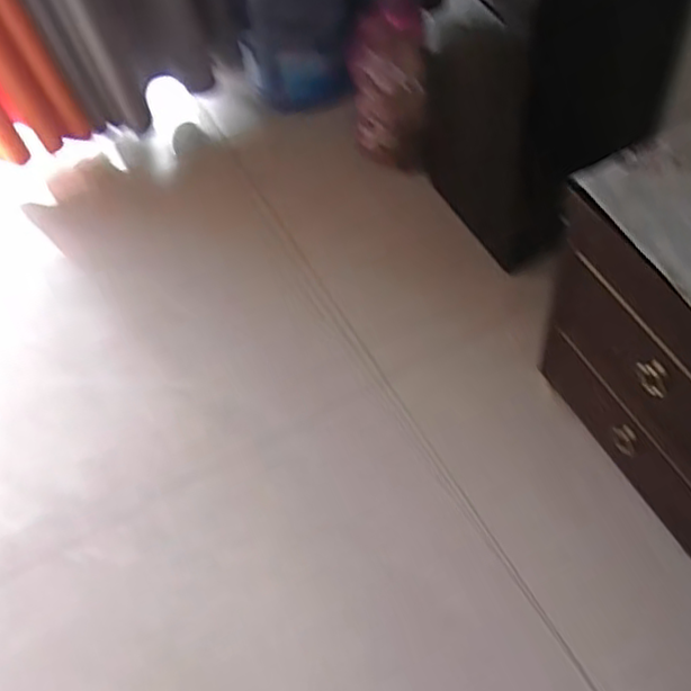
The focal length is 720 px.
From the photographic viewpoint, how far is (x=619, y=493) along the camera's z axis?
1.059 m

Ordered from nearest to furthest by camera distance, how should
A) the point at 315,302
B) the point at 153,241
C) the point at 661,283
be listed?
the point at 661,283, the point at 315,302, the point at 153,241

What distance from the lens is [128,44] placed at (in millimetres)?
1479

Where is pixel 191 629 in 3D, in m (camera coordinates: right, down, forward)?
(-0.217, 0.420, 1.085)

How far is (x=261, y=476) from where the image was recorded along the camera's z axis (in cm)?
119.2

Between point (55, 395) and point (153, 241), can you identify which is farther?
point (153, 241)

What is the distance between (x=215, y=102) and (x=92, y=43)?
261 millimetres

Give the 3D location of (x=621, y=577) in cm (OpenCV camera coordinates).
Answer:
(41.4, 34.8, 100.6)

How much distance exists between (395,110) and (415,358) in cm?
49.0

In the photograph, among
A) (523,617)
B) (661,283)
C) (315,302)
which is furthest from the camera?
(315,302)

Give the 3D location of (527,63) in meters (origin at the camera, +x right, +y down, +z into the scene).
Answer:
(0.270, -0.409, 1.041)

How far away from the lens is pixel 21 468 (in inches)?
50.21

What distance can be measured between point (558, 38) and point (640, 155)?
0.751ft

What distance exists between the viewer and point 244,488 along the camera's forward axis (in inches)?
46.69

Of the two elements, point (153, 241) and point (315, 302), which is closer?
point (315, 302)

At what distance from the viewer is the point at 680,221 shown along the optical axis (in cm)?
80.6

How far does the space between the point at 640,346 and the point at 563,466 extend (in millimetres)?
317

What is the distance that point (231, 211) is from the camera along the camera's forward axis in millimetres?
1502

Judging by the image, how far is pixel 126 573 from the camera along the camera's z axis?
3.739 ft

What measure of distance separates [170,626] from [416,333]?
0.596m

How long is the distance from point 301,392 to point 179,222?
0.482 m

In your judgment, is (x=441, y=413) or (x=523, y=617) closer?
(x=523, y=617)

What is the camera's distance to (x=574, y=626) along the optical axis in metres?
0.992
